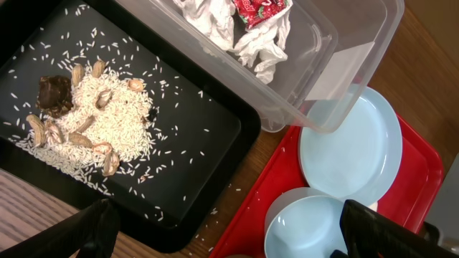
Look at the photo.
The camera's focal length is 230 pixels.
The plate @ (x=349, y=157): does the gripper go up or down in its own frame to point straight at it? down
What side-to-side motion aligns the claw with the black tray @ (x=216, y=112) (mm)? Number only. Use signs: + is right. -17
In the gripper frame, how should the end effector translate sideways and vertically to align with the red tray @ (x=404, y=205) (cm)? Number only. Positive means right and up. [+29.6, -21.5]
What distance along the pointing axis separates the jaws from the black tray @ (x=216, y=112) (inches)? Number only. 8.1
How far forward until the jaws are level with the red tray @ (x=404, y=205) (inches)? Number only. 8.8
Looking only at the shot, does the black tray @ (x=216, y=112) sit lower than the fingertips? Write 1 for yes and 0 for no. 0
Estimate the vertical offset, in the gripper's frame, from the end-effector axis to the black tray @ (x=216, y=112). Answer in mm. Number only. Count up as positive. -39
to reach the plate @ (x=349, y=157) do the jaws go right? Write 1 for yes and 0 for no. 1
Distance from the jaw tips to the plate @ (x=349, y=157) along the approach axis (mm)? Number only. 230
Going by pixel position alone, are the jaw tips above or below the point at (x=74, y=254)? above
